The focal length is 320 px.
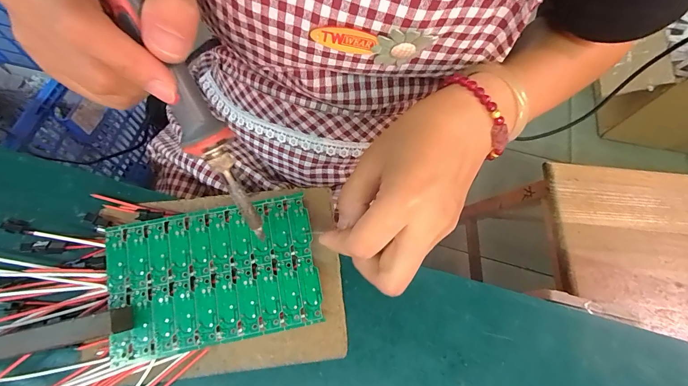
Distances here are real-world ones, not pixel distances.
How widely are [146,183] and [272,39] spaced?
3.322 feet

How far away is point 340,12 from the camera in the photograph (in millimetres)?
184

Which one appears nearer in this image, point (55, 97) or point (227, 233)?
point (227, 233)

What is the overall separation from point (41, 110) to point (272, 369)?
2.442 feet

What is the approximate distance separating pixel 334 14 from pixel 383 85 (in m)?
0.10

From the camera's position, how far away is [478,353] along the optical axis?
222mm

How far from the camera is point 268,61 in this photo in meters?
0.24

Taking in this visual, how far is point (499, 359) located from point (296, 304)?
144mm

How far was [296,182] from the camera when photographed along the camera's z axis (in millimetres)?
355

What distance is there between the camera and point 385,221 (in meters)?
0.17

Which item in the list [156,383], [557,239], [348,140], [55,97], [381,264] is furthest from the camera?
[55,97]

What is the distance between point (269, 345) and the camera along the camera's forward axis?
0.22 m

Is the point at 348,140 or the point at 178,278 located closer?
the point at 178,278

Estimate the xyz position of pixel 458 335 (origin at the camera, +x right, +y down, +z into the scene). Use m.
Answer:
(0.080, 0.099, 0.226)

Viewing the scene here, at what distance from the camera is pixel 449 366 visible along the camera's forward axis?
0.726ft

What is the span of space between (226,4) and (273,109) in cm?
11.1

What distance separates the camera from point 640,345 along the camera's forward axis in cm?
22.7

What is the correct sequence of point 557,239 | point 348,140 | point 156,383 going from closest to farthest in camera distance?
point 156,383 → point 348,140 → point 557,239

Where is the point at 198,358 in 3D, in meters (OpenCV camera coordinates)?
(-0.097, 0.111, 0.216)

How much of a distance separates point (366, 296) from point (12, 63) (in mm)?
1497

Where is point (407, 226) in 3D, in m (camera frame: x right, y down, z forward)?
(0.035, 0.018, 0.179)

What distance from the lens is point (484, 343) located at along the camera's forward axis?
22.4 cm

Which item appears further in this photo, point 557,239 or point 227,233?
point 557,239
